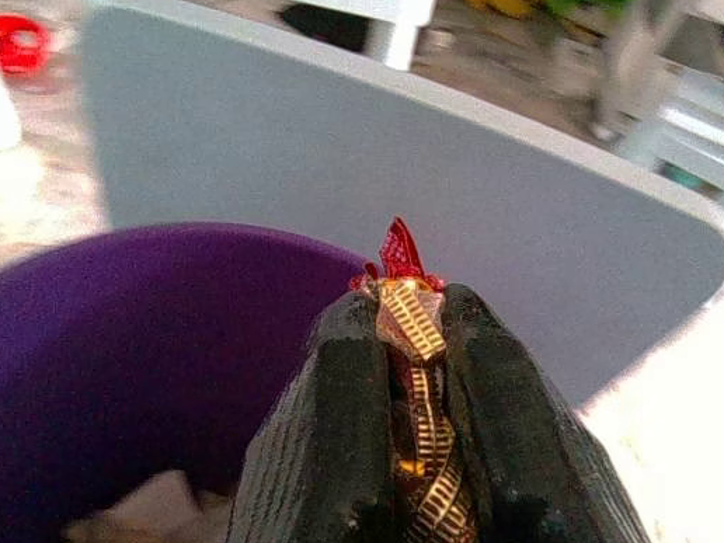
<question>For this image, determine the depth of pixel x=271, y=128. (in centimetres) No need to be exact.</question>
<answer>34 centimetres or so.</answer>
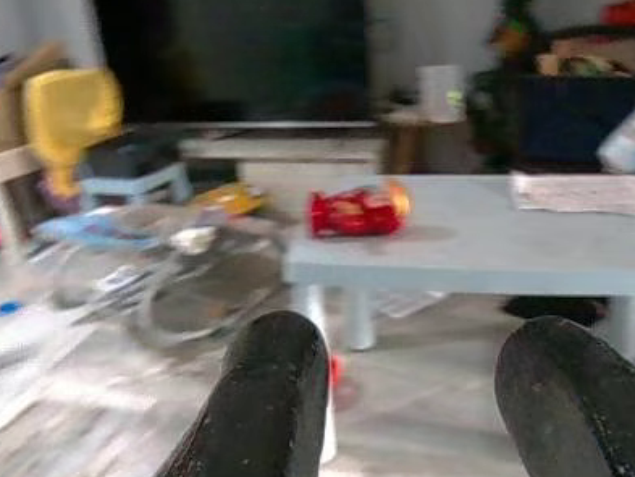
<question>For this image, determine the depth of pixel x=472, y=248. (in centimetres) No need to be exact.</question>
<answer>116 centimetres or so.</answer>
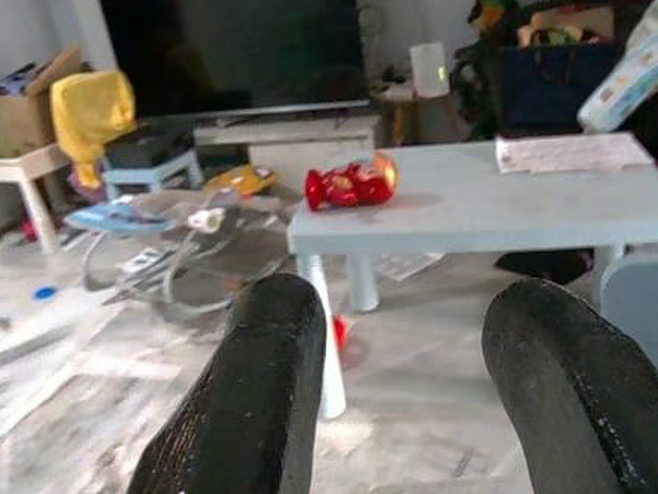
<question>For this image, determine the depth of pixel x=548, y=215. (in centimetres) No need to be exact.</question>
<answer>111 centimetres or so.</answer>
